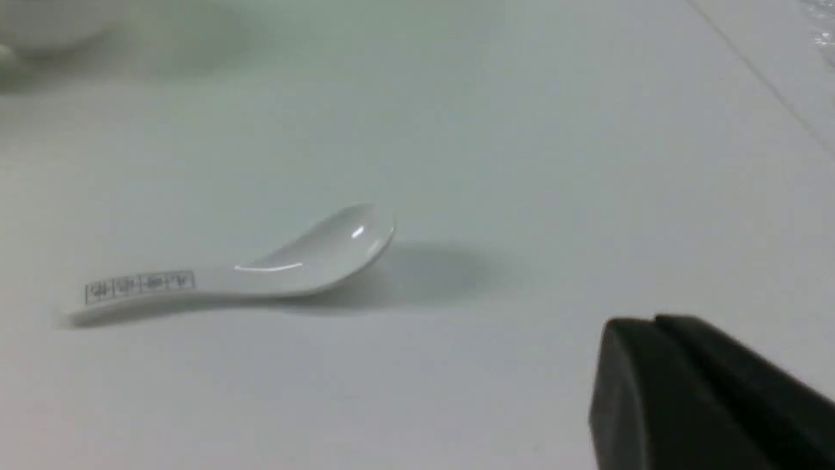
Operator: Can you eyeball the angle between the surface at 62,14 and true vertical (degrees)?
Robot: 19 degrees.
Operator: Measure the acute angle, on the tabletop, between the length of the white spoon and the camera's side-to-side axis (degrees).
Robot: 18 degrees.
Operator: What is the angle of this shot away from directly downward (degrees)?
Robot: 50 degrees.
